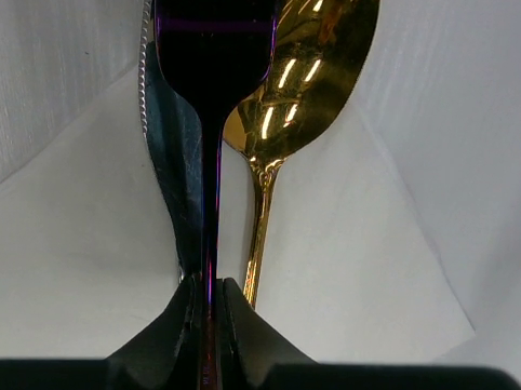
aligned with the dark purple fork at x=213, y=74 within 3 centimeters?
No

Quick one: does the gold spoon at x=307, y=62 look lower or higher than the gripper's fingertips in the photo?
The gold spoon at x=307, y=62 is higher in the photo.

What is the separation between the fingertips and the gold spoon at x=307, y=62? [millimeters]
About 80 millimeters.

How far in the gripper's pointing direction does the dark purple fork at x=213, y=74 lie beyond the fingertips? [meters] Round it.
Looks like 0.01 meters.

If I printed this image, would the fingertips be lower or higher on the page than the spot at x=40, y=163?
The fingertips are lower in the image.

